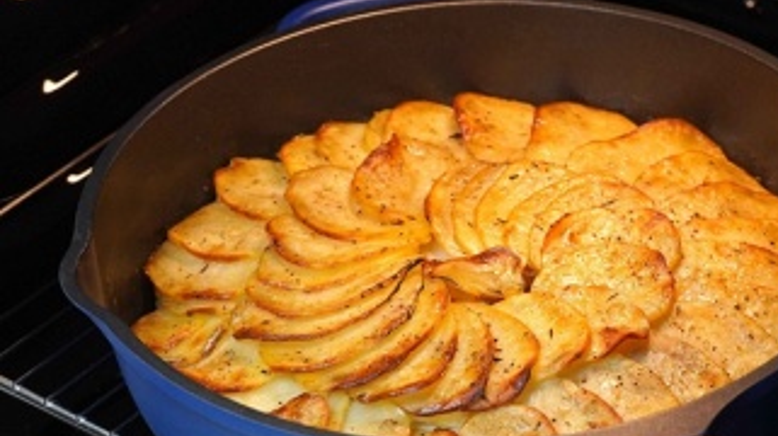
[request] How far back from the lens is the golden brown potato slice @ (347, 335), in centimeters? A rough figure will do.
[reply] 109 cm
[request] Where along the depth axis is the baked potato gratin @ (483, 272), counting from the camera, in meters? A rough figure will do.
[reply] 1.12 m
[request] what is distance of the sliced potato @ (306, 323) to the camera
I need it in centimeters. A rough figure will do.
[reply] 110 cm
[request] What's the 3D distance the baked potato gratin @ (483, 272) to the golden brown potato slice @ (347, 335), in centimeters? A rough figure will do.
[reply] 6 cm
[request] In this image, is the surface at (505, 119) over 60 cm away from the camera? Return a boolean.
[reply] true
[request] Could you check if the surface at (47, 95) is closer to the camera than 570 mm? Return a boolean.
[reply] false
